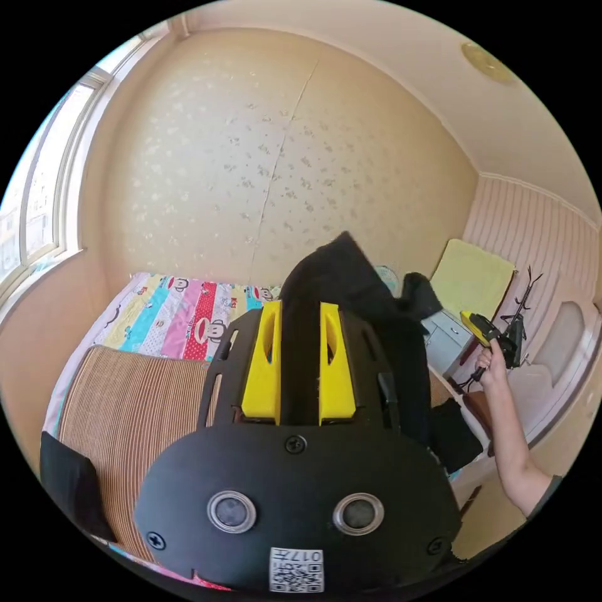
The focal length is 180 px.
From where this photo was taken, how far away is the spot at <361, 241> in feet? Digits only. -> 5.5
